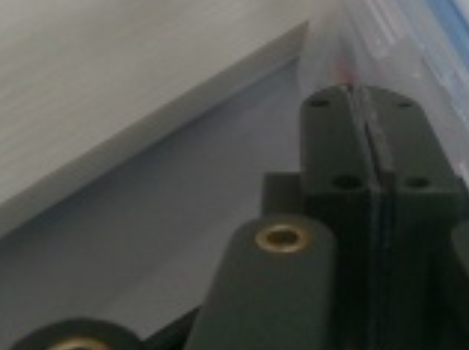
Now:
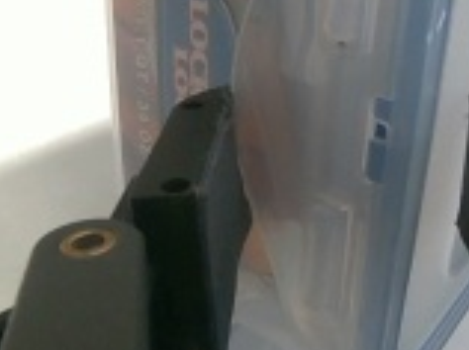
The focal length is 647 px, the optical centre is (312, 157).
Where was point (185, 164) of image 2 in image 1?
on the gripper
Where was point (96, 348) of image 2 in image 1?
on the gripper
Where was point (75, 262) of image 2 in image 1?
on the gripper
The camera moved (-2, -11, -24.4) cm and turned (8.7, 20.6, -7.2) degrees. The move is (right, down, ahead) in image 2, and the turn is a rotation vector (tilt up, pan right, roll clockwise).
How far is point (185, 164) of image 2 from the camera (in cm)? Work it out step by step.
Same point in image 1: it moves with the camera, so can't triangulate
Depth by eye ~ 8.8 cm
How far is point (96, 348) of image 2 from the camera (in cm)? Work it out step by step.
Same point in image 1: it moves with the camera, so can't triangulate
Depth by eye ~ 6.0 cm
